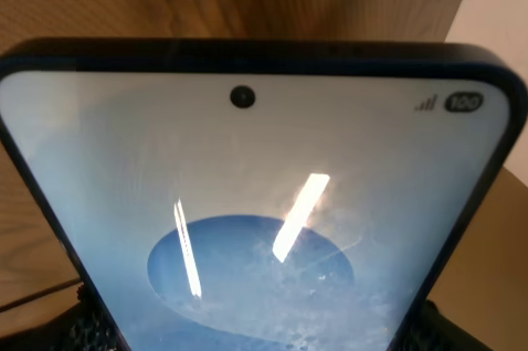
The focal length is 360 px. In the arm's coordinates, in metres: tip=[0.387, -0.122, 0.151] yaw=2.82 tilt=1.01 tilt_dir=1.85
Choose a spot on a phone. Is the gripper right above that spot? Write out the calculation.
Phone: at (259, 174)
Spot straight below the gripper: (252, 318)
Offset right in the picture ≈ 0.016 m
Offset up in the picture ≈ 0.046 m
Picture right, in the arm's axes = (cos(yaw), sin(yaw)) = (cos(2.82), sin(2.82)) = (-0.949, 0.316)
Picture up, in the arm's axes = (-sin(yaw), cos(yaw)) = (-0.316, -0.949)
Move = offset right · picture right + offset up · picture up = 0.016 · (-0.949, 0.316) + 0.046 · (-0.316, -0.949) = (-0.030, -0.039) m
Target = tip + move = (0.387, -0.122) + (-0.030, -0.039) = (0.357, -0.161) m
Distance to move = √((-0.030)² + (-0.039)²) = 0.049 m
Lined up (within 0.02 m)? 0.049 ≥ 0.02, so no
